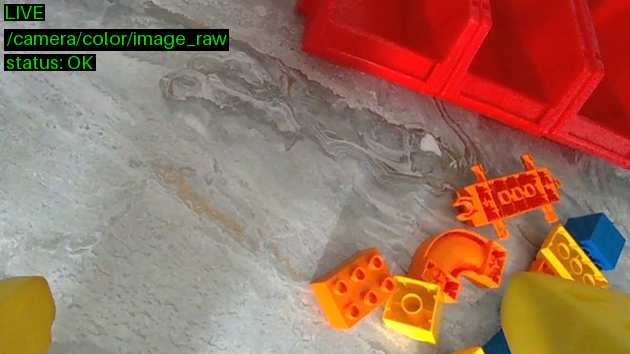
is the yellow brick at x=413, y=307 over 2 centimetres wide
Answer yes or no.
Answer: yes
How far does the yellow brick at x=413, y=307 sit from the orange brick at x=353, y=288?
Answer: ~4.9 centimetres
